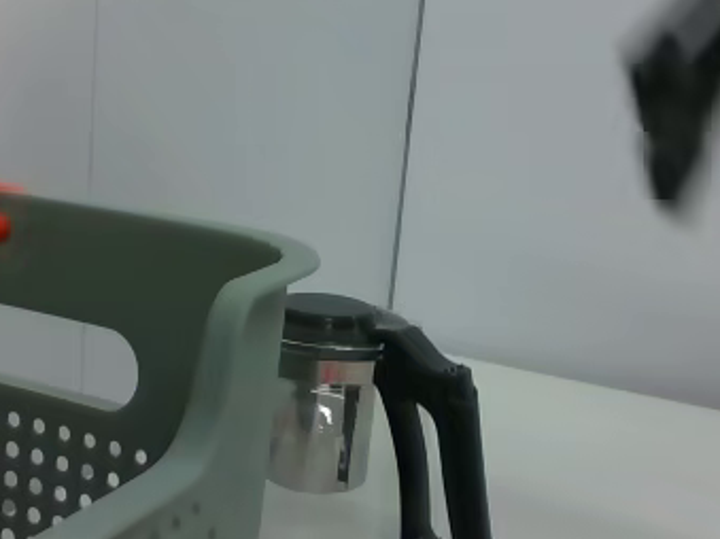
(1) Which is nearer to us in this shot, the spot at (330, 134) or the black handle near (464, 467)?
Solution: black handle near (464, 467)
(2) From the camera's viewpoint, is the spot at (616, 189) closer in than the spot at (9, 482)? (Y/N)
Solution: N
(3) Need depth of the spot at (207, 431) from the camera. Use millimetres.
Solution: 286
(4) distance from camera to the spot at (219, 238) in millimetres?
Solution: 368
(5) What's the camera's distance to the spot at (495, 58) in millimetres?
Solution: 961
(6) Find the distance between the spot at (219, 238) and the black handle near (464, 467). Use millimetres.
Solution: 225
(7) Distance of the spot at (684, 499) from the lens in millimetres?
Solution: 750
(8) How far are the spot at (684, 499) and the spot at (495, 58) from each other in millimetres?
Solution: 363
